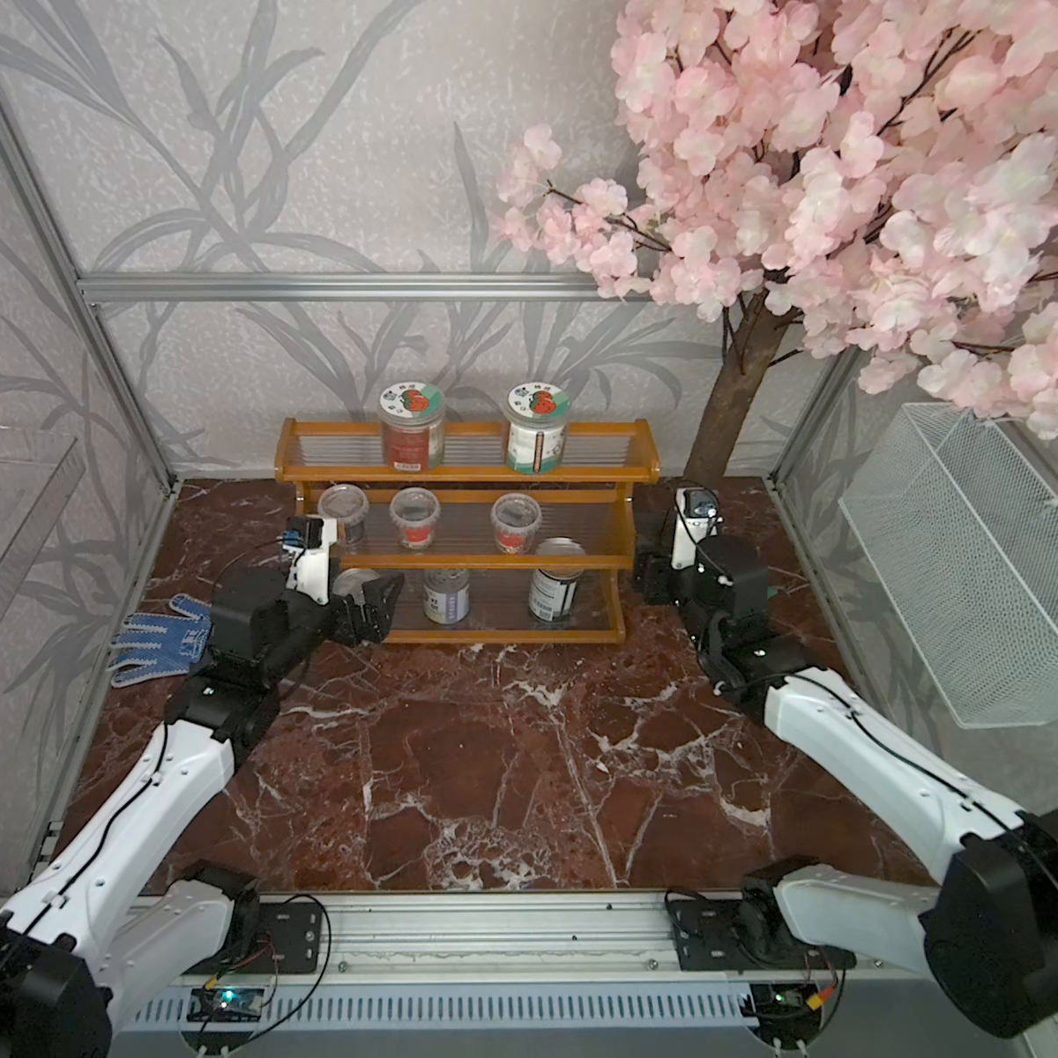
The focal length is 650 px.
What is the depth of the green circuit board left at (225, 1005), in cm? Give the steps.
Physical size: about 7.9 cm
Opposite edges: (189, 1005), (261, 1005)
Apparent size = 261 - 189 = 72 px
Distance from the camera = focal length * physical size / apparent size = 650 * 7.9 / 72 = 71.3 cm
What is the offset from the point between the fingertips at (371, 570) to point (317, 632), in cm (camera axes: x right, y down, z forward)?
-4.5, 5.8, -10.2
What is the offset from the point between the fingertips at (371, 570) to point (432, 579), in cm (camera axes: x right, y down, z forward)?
6.9, 2.4, 18.2
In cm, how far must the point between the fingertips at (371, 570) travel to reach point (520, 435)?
24.3
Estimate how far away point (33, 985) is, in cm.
38.1
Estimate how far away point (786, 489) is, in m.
1.268
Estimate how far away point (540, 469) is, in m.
0.821
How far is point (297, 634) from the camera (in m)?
0.660
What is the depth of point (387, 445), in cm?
81.2
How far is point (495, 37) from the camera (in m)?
0.754
